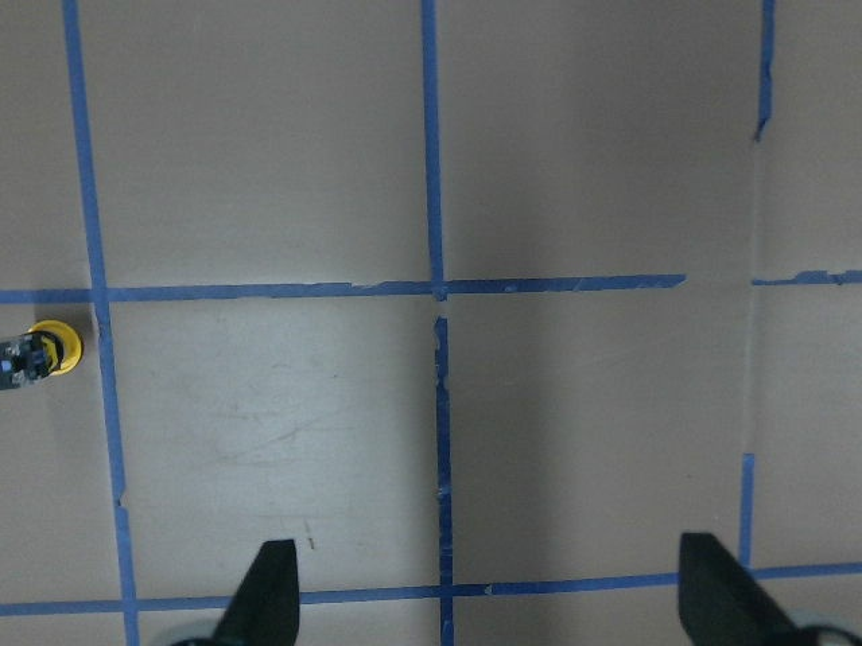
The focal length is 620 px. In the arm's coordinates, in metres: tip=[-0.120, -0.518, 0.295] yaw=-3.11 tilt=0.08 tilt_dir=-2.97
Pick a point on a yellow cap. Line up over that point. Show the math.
Yellow cap: at (73, 346)
Spot straight below the gripper: (423, 362)
Gap right in the image ≈ -0.245 m
Gap up in the image ≈ 0.021 m
Image right, in the arm's axes = (cos(yaw), sin(yaw)) = (cos(-3.11), sin(-3.11)) = (-1.000, -0.032)
Image up, in the arm's axes = (-sin(yaw), cos(yaw)) = (0.032, -1.000)
Move = gap right * image right + gap up * image up = -0.245 * (-1.000, -0.032) + 0.021 * (0.032, -1.000) = (0.246, -0.013) m
Goal = tip + move = (-0.120, -0.518) + (0.246, -0.013) = (0.126, -0.531) m
Length of the move = sqrt(0.246^2 + (-0.013)^2) = 0.246 m
Lined up before moving (within 0.02 m)? 0.246 >= 0.02, so no
